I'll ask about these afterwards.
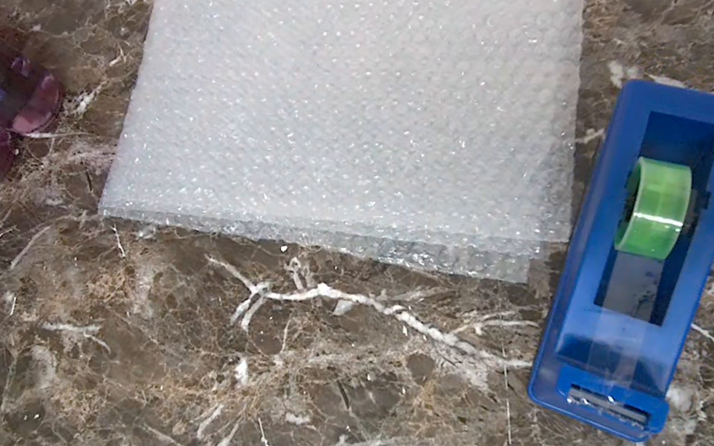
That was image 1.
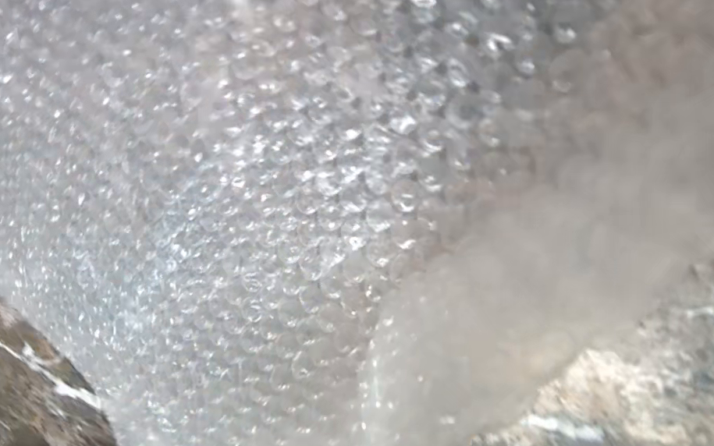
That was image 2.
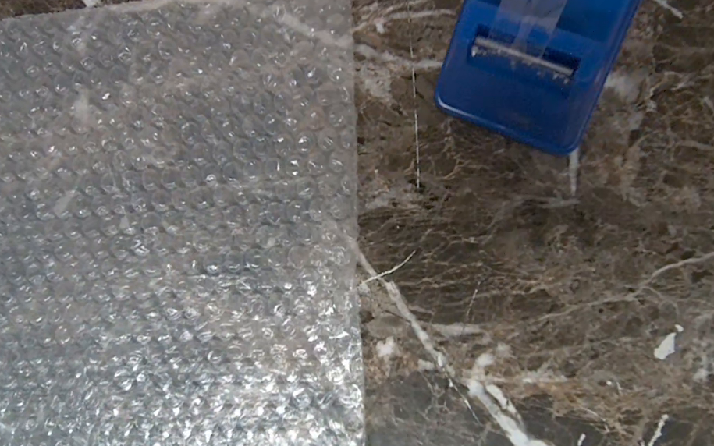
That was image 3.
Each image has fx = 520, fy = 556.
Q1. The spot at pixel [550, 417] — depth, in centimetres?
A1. 21.2 cm

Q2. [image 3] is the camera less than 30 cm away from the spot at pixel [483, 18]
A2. yep

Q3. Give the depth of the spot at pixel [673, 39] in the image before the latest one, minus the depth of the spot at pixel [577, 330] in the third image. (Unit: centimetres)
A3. -9.3 cm

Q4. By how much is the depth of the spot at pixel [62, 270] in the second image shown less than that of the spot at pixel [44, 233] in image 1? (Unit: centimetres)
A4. 14.4 cm

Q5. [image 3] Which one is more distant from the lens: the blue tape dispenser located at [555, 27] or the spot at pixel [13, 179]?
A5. the spot at pixel [13, 179]

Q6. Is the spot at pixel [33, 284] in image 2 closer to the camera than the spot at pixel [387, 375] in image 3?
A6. nope

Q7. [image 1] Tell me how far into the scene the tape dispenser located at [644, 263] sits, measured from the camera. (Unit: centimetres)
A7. 23.2 cm

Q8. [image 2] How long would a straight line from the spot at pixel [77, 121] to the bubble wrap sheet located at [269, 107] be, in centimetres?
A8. 9.6 cm

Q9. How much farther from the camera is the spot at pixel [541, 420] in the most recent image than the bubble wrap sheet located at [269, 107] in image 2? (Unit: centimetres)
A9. 3.9 cm

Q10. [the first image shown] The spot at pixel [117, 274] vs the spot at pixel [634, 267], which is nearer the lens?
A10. the spot at pixel [634, 267]

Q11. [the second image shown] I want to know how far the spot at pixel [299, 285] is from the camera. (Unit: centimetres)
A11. 18.9 cm

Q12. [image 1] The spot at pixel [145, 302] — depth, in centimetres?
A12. 36.2 cm

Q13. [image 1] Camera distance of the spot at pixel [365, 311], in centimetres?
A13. 32.1 cm

